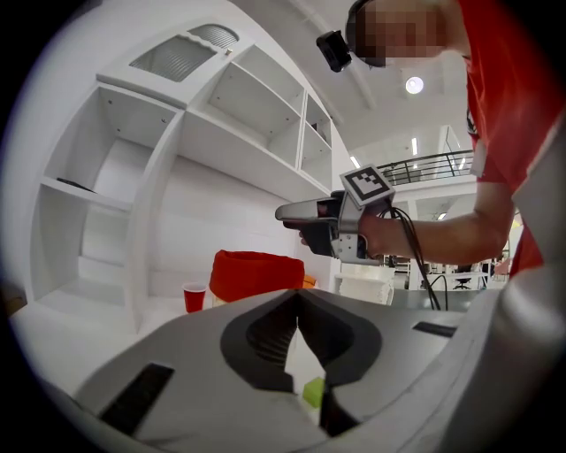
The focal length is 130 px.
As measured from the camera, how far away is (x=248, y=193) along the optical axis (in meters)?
0.58

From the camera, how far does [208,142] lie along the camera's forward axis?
329 millimetres

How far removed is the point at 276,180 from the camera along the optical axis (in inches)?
20.91

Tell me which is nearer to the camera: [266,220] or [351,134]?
[266,220]

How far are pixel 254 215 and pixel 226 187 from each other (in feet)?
0.57

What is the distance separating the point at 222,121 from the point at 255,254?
1.950 ft

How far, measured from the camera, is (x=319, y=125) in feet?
2.57

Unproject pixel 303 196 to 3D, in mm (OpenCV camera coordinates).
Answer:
(82, -145, 666)

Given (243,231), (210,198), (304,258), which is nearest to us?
(210,198)

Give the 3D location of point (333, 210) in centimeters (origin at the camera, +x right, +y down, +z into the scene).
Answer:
(6.5, -2.2, 18.2)

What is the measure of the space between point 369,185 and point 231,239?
0.51 metres

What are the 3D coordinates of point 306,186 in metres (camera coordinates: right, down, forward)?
(0.081, -0.168, 0.557)

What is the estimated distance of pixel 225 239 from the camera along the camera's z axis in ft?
1.65

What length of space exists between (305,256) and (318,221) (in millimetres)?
552

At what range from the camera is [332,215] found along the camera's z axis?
182 mm

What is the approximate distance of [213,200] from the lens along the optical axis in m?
0.47

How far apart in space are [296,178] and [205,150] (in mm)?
339

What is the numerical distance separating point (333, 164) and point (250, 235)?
59.3 centimetres

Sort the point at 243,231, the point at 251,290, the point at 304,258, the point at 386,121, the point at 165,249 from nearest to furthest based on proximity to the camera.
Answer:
the point at 251,290
the point at 165,249
the point at 243,231
the point at 304,258
the point at 386,121

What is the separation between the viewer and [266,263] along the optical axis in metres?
0.19

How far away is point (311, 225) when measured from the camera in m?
0.20

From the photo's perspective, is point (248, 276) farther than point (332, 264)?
No

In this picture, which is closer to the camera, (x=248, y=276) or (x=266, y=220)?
(x=248, y=276)
